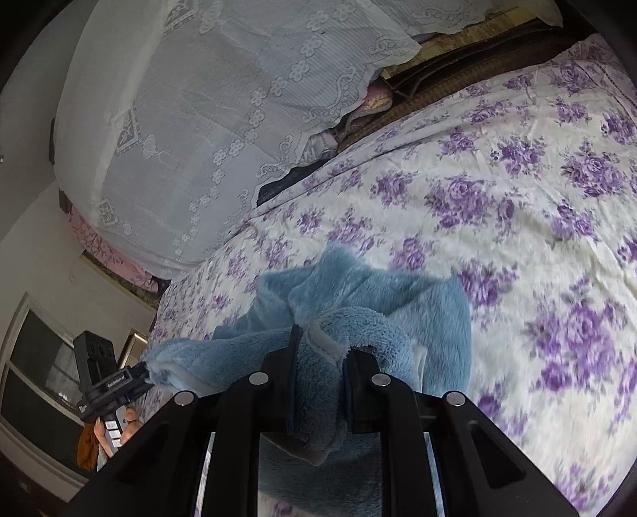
Question: Pixel column 457, row 192 is how far from the camera?
Options: 7.9 in | 12.0 in | 5.1 in | 18.5 in
Answer: 7.9 in

Question: Pixel column 270, row 152 or pixel column 204, row 418, which one's closer?
Options: pixel column 204, row 418 | pixel column 270, row 152
Answer: pixel column 204, row 418

Question: What is the distance between the camera and pixel column 393, row 286?
Options: 1.6 in | 16.5 in | 3.5 in | 7.6 in
Answer: 7.6 in

Question: What distance is pixel column 239, row 261 from the camera at?
Options: 34.7 in | 20.8 in | 12.5 in | 7.5 in
Answer: 20.8 in

Question: Compare pixel column 221, row 132 with pixel column 426, row 342: which one is closer to the camera?
Options: pixel column 426, row 342 | pixel column 221, row 132
Answer: pixel column 426, row 342

